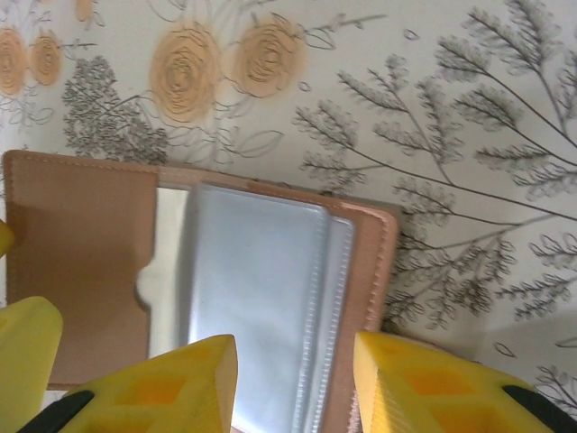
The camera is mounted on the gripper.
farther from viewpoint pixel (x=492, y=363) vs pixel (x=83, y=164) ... pixel (x=83, y=164)
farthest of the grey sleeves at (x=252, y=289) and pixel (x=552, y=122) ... the grey sleeves at (x=252, y=289)
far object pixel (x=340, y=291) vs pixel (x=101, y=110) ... pixel (x=101, y=110)
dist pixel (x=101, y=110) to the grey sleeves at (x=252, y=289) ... 13cm
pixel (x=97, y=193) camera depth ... 14cm
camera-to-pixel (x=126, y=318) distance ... 16cm
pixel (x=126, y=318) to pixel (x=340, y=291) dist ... 10cm
